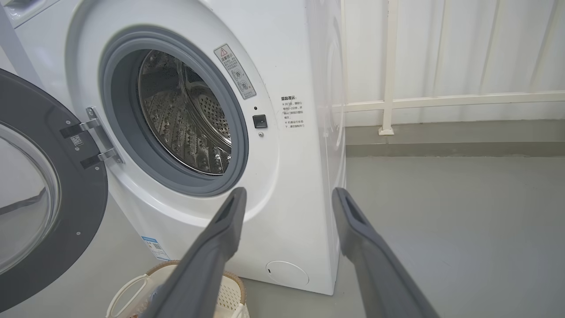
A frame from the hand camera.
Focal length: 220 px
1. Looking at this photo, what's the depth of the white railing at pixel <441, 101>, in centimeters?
89.4 cm
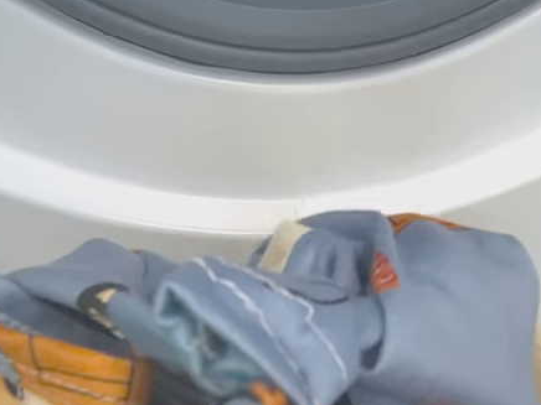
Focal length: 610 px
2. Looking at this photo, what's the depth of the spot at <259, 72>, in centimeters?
25.5 cm
